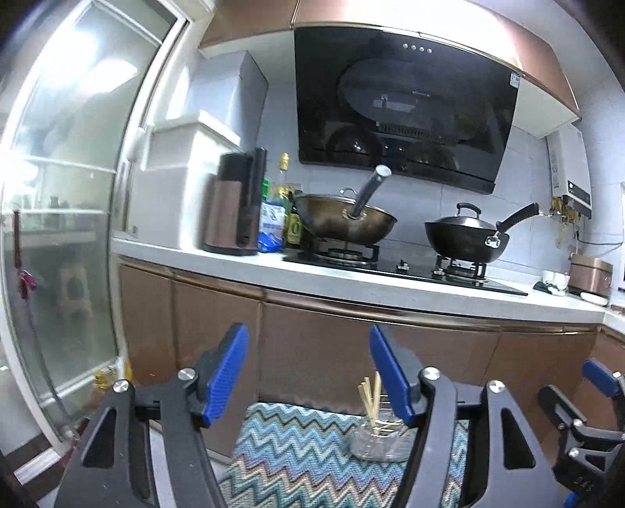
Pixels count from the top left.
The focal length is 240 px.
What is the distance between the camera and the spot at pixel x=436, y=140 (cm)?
Maybe 63.5 cm.

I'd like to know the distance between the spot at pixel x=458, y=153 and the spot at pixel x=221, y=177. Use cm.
Straight line: 88.4 cm.

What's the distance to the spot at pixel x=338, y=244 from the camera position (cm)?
76.1 cm, roughly.

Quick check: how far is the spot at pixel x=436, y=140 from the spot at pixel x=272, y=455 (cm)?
Looks like 95.9 cm.

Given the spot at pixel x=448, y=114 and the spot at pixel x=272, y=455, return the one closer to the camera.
Looks like the spot at pixel x=272, y=455.

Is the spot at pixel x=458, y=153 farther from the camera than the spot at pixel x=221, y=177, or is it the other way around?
Looks like the spot at pixel x=458, y=153.

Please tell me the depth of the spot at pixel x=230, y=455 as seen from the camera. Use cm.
That's 60.9 cm.

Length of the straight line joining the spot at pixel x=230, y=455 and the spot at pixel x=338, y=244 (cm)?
Looks like 84.1 cm.

